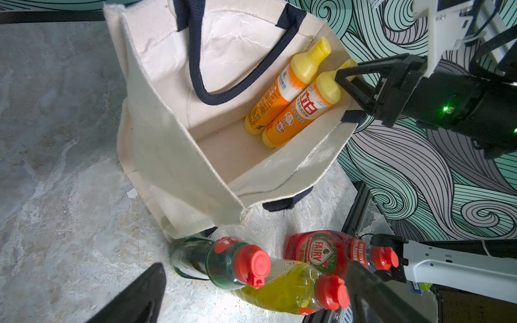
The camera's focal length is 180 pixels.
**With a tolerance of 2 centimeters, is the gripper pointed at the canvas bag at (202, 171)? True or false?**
false

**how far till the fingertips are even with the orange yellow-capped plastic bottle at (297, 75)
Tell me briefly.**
The orange yellow-capped plastic bottle at (297, 75): 29.3 centimeters.

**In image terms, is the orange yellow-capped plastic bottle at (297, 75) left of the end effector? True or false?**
false

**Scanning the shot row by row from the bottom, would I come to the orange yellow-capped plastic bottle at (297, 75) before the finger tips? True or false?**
False.

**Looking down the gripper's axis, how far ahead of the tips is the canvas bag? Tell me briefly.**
Still 4.6 centimeters.

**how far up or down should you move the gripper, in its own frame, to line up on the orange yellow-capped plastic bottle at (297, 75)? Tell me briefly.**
Target offset 7.5 centimeters up.

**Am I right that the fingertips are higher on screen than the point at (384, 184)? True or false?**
False.

